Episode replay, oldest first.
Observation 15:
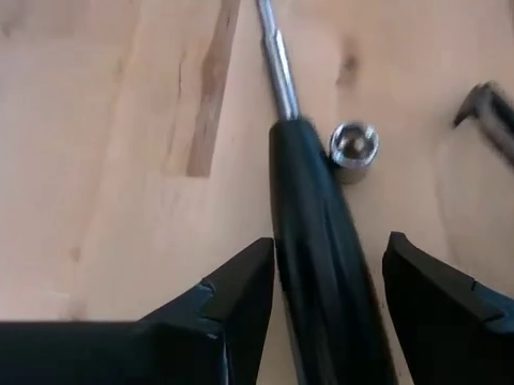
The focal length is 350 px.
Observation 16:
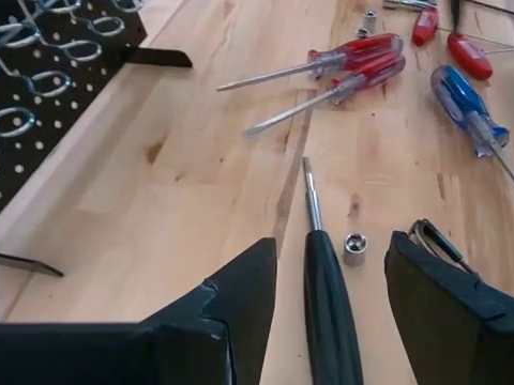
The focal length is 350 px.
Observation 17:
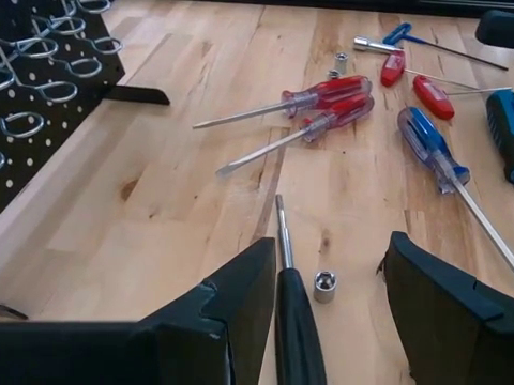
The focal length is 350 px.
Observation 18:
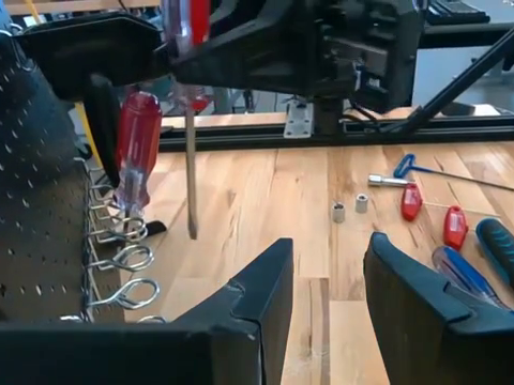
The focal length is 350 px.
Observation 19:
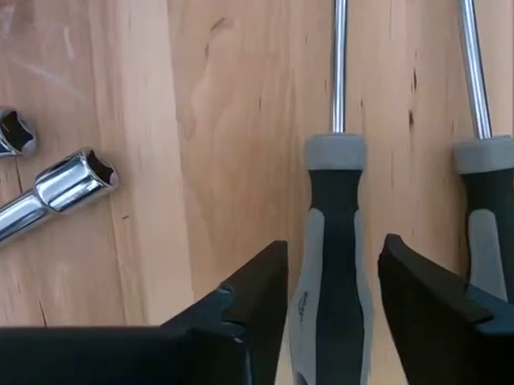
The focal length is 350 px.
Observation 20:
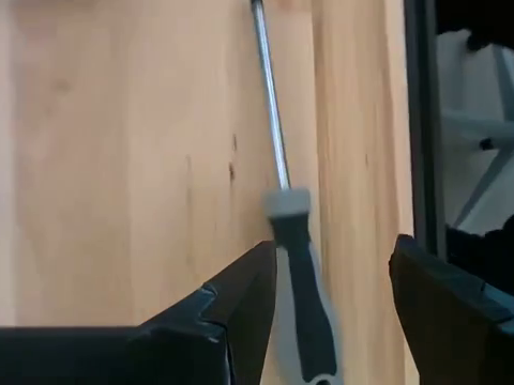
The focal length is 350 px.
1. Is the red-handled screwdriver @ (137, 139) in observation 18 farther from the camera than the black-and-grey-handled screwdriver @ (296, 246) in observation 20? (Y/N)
Y.
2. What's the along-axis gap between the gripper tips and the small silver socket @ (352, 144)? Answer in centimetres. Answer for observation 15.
1.9
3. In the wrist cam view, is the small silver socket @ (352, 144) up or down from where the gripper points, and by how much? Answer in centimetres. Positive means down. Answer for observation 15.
-3.2
